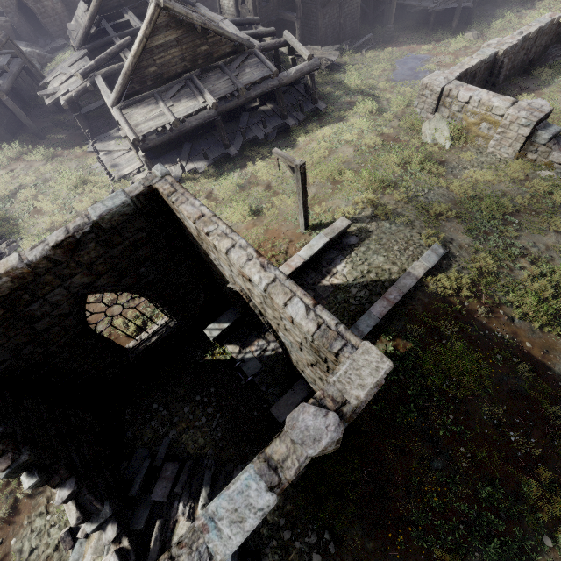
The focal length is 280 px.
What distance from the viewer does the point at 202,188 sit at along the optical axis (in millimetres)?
15383

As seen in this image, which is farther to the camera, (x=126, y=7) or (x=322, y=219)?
(x=126, y=7)

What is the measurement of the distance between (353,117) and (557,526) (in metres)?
18.7

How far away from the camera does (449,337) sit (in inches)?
308

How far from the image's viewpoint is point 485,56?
15.3 m

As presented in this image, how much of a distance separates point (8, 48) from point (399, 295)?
3303 cm

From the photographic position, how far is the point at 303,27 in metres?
25.6

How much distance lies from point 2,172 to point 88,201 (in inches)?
287

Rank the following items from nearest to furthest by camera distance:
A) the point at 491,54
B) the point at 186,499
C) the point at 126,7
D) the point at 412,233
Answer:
the point at 186,499, the point at 412,233, the point at 491,54, the point at 126,7

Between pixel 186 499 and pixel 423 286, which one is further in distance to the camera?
pixel 423 286

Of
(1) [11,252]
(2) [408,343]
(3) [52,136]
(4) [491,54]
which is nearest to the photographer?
(2) [408,343]

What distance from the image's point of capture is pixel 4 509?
7.42 metres

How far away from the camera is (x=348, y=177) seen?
1326 centimetres

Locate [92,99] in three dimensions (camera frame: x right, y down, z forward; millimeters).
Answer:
(-16161, -15558, 24109)

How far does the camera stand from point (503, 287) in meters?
8.82

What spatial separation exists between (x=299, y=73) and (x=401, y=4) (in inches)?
757

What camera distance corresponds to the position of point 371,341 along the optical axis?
8516 millimetres

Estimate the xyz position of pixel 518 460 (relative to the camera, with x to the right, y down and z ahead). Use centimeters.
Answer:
(521, 394, 614)

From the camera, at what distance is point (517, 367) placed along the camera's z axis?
732 centimetres

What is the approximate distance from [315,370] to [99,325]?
9.37 meters

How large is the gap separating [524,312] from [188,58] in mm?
18879

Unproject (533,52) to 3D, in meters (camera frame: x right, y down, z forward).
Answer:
(16.04, -14.49, 17.80)

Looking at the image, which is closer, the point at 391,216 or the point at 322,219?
the point at 391,216
